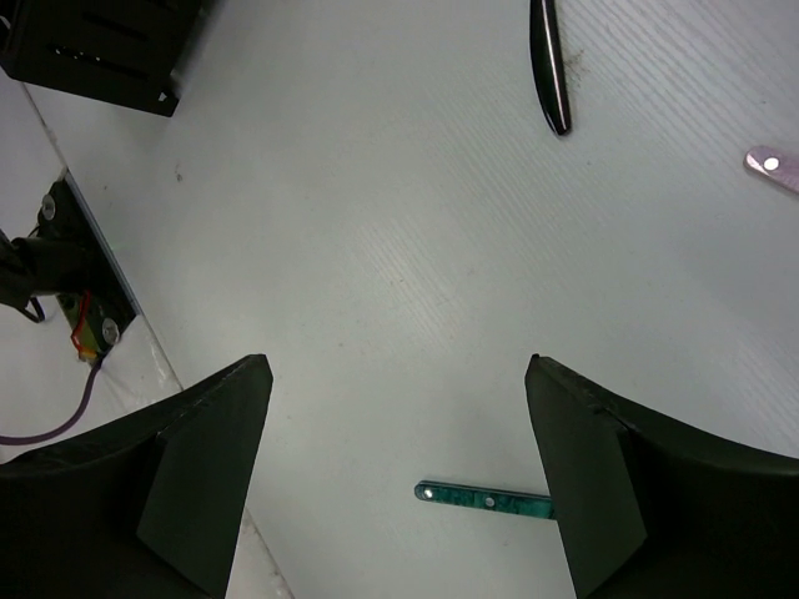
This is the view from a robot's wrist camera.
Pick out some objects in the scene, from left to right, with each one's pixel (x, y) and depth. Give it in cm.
- green knife handle: [534, 506], 31.1 cm
- black knife handle: [546, 54], 28.1 cm
- pink knife handle: [779, 166], 23.6 cm

